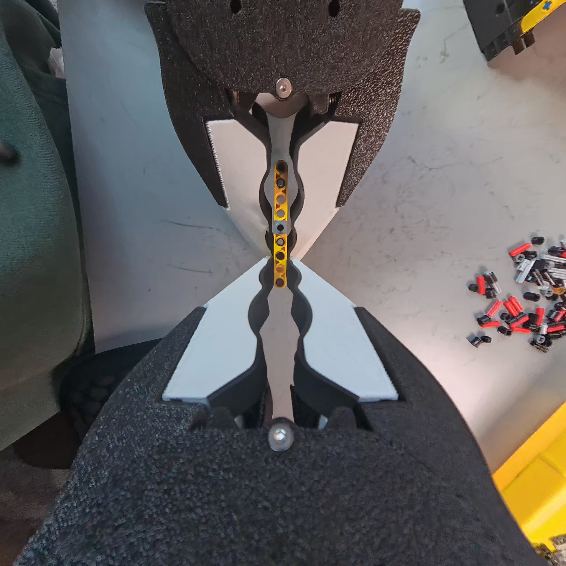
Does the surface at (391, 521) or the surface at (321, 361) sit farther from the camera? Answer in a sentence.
Comparing the surface at (391, 521) with the surface at (321, 361), the object at greater depth is the surface at (321, 361).
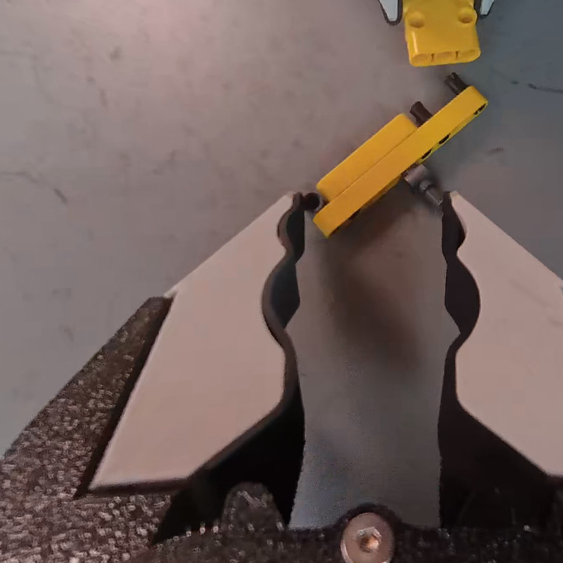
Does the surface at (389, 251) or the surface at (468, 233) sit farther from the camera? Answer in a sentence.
Comparing the surface at (389, 251) with the surface at (468, 233), the object at greater depth is the surface at (389, 251).
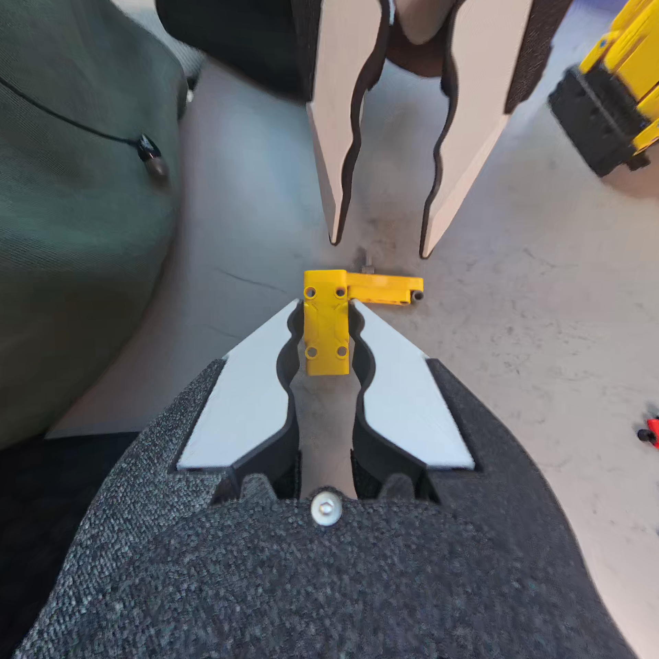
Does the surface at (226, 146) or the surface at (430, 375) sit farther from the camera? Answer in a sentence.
Comparing the surface at (226, 146) with the surface at (430, 375), the object at greater depth is the surface at (226, 146).
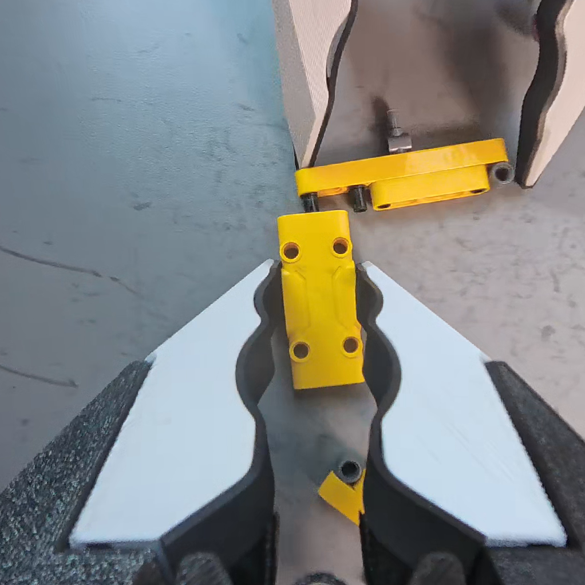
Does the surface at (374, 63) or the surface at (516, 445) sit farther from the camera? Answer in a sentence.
Comparing the surface at (374, 63) with the surface at (516, 445), the object at greater depth is the surface at (374, 63).
